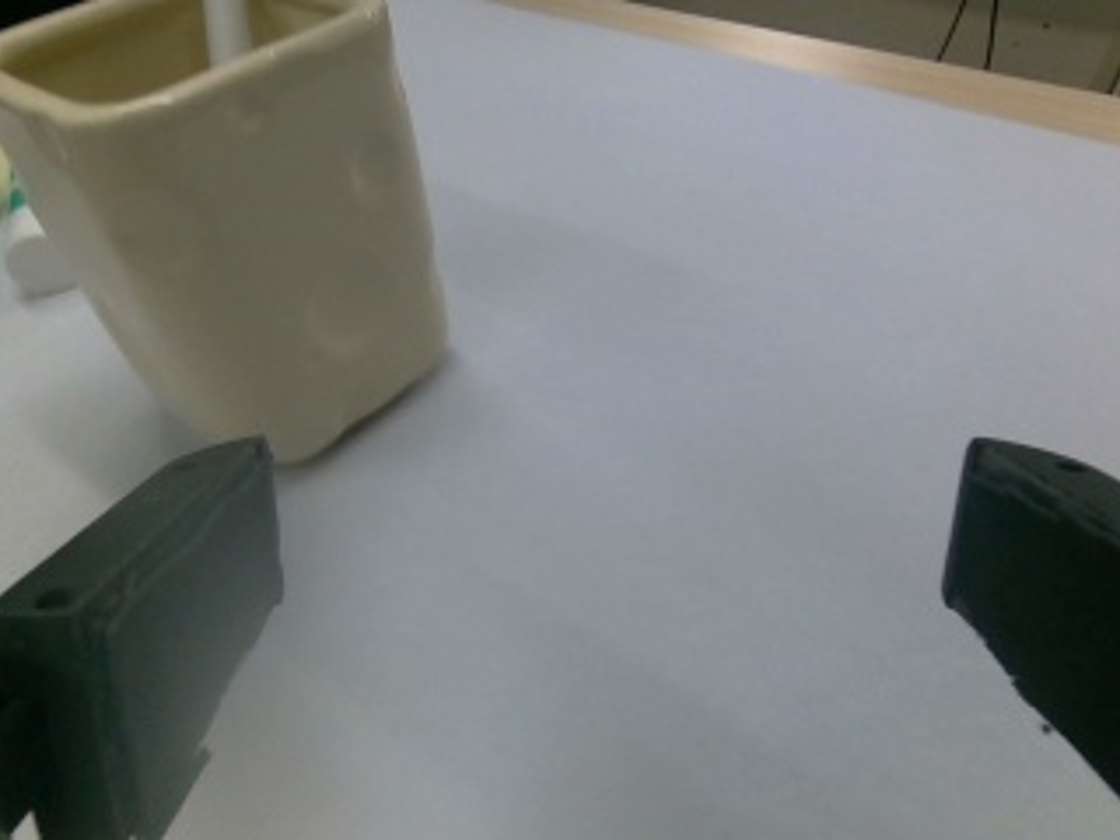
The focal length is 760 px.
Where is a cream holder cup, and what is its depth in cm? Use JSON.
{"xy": [218, 180], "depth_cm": 15.5}
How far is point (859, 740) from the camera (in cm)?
15.4
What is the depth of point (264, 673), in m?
0.175
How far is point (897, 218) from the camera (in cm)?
28.5
